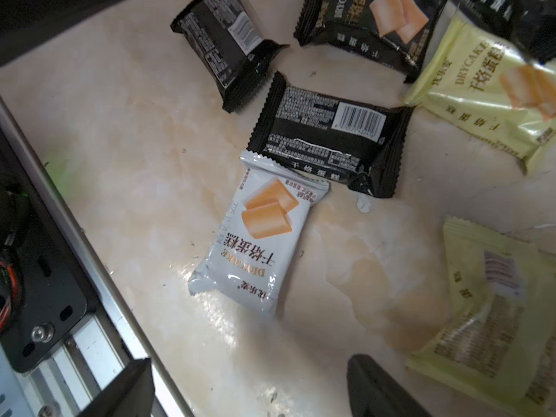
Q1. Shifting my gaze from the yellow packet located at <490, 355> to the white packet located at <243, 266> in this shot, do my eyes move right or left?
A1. left

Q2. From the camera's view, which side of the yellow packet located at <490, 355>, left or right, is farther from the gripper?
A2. right

